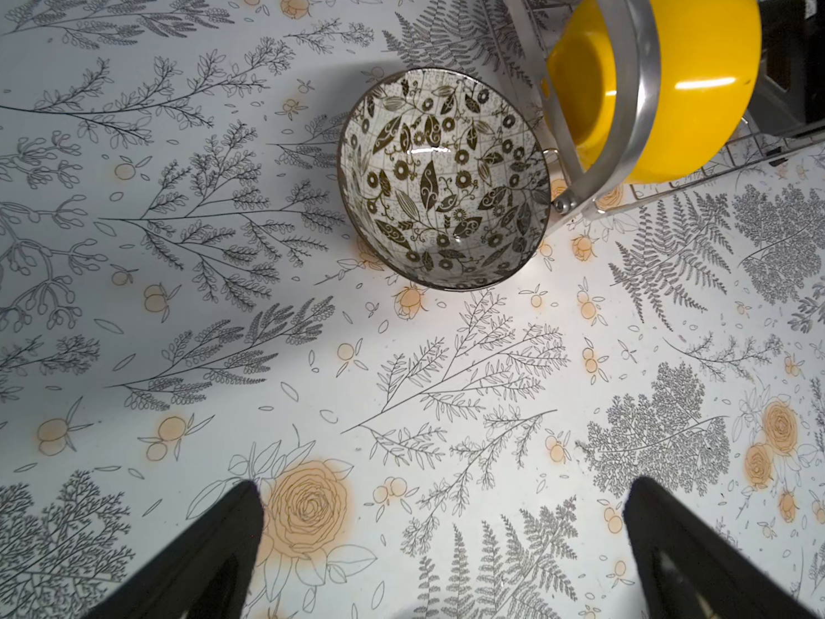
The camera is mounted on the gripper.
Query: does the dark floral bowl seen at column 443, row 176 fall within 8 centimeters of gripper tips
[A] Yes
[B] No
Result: [B] No
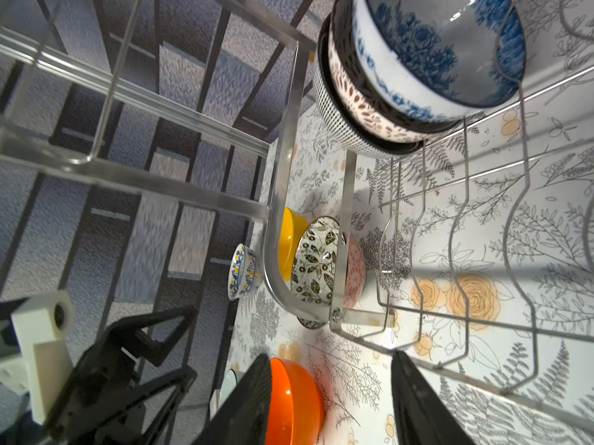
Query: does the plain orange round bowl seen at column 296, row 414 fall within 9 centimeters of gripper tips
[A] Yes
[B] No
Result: [B] No
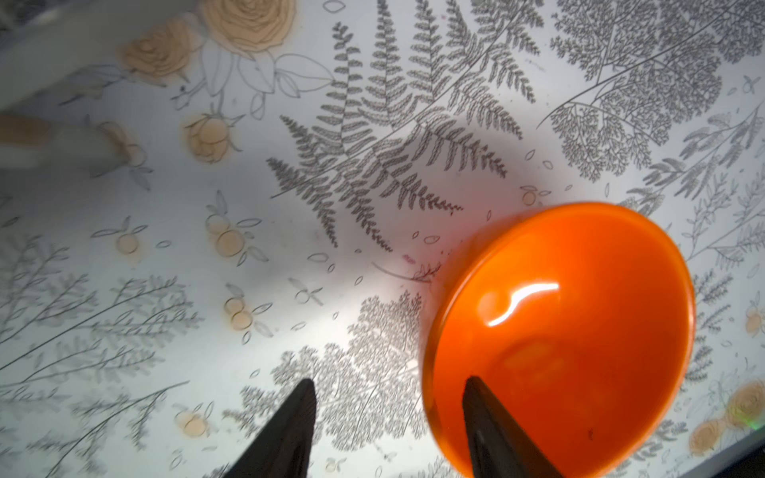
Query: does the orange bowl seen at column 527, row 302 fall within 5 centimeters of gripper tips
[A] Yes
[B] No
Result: [B] No
